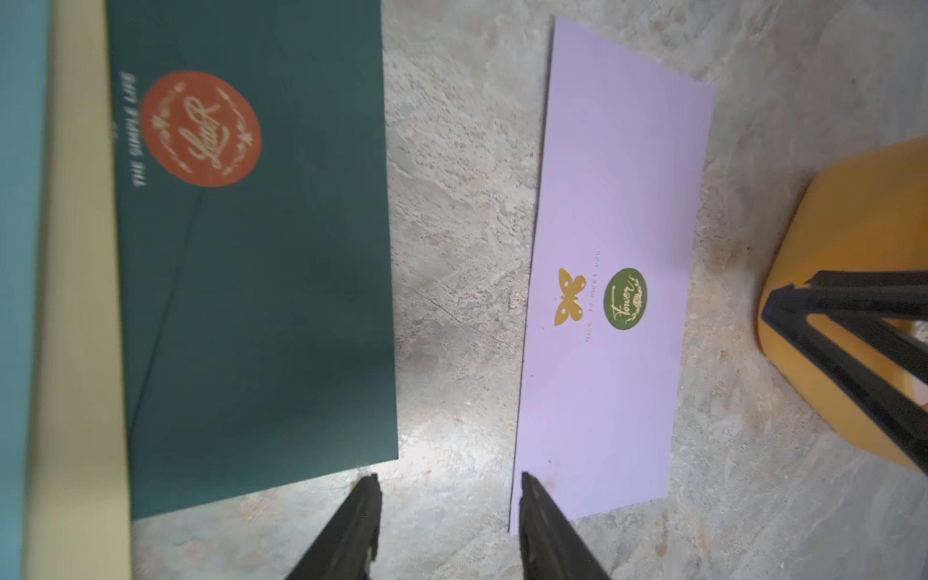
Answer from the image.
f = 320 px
hand-cam up/down offset from the gripper's centerline to the round orange-red seal @ <201, 131> (cm): 8.7 up
the dark green envelope @ <256, 262> left or right of hand: left
tip-to-lilac envelope @ <630, 115> offset (cm): 8.5 right, 9.2 up and 11.4 forward
the dark green envelope @ <256, 262> vertical alignment error from the tool axis, hand camera (cm): 5.1 up
lateral move to align with the round green seal @ <626, 288> (cm): 8.9 right
